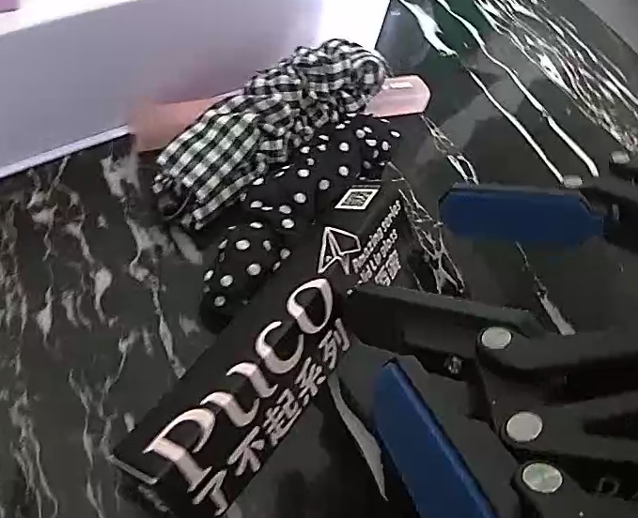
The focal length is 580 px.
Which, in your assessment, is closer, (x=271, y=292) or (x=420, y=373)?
(x=420, y=373)

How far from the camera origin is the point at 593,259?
23.2cm

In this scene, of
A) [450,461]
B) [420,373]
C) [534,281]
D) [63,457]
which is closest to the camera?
[450,461]

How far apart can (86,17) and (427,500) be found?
0.522 feet

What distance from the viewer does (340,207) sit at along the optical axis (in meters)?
0.174

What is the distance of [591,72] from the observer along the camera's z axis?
1.101 ft

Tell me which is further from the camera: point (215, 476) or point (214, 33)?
point (214, 33)

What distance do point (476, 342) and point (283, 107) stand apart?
4.05 inches

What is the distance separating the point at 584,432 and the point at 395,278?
0.345 feet

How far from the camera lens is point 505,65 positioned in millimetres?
306

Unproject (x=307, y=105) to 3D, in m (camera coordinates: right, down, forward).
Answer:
(-0.003, -0.052, 0.194)

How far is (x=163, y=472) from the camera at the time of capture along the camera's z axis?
0.114 metres

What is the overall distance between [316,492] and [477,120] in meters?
0.188

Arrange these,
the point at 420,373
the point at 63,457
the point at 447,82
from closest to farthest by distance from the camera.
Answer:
the point at 420,373
the point at 63,457
the point at 447,82

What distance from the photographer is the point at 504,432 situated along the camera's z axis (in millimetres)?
104

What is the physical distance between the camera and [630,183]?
18.0cm

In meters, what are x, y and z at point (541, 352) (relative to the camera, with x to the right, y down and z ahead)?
(0.049, 0.020, 0.118)

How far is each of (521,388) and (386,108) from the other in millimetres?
156

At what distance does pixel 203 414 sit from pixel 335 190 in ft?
0.292

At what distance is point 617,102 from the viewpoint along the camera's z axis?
323 mm

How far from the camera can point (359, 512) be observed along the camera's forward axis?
0.490 ft

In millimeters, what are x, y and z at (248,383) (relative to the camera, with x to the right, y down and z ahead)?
(-16, 29, 131)

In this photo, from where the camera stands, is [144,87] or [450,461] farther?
[144,87]
